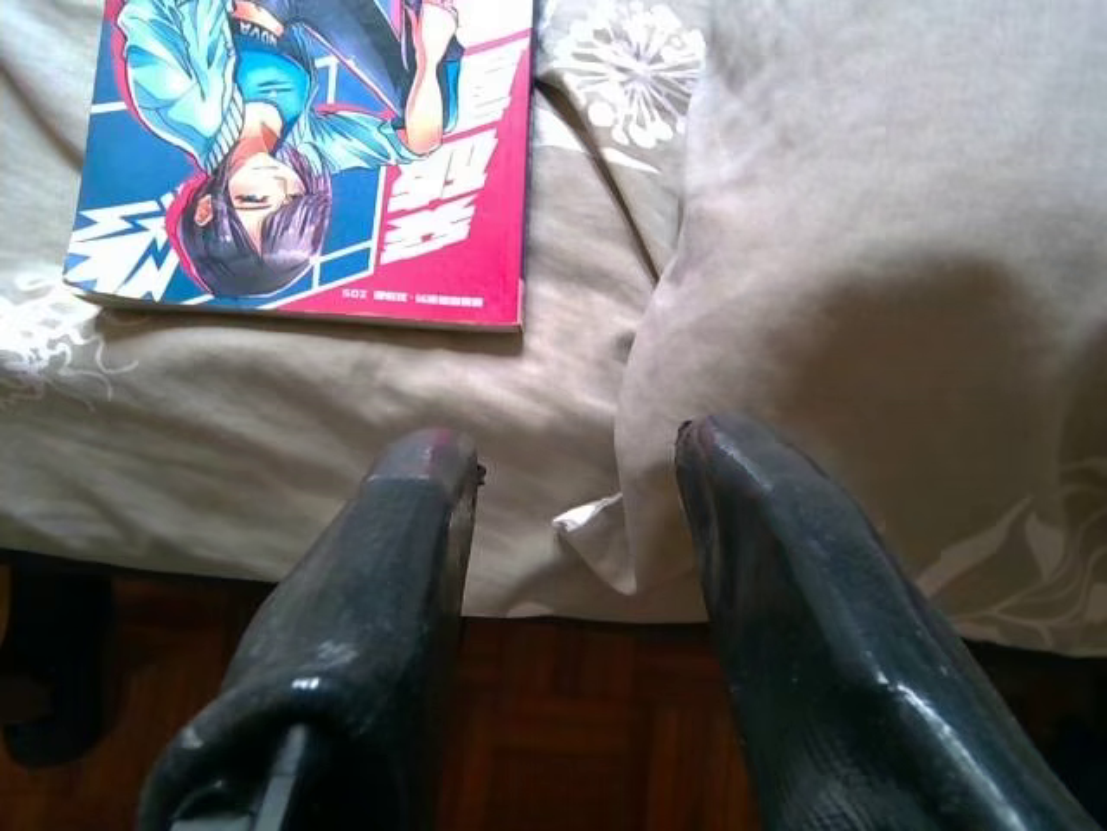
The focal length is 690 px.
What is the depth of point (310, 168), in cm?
24.0
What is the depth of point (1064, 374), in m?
0.164
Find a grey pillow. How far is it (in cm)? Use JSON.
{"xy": [865, 258], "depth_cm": 15.7}
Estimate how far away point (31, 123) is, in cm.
24.6
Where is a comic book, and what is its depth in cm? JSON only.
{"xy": [310, 156], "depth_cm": 24.1}
